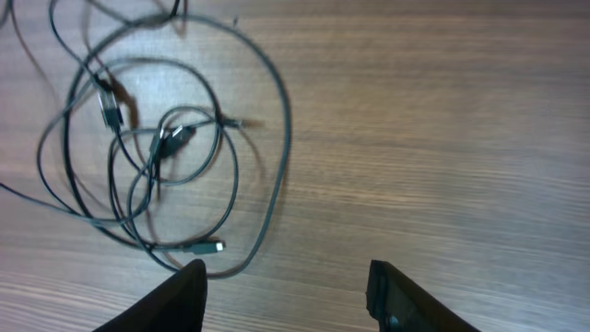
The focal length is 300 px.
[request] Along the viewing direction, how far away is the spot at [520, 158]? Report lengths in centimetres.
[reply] approximately 22.8 centimetres
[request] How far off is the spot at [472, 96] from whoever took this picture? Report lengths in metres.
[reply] approximately 0.227 metres
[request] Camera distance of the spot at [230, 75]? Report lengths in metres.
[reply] approximately 0.259 metres
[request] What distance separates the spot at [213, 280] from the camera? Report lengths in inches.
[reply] approximately 11.8 inches
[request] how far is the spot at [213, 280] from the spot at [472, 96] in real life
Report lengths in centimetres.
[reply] approximately 28.4 centimetres
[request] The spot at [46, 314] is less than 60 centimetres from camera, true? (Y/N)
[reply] Y
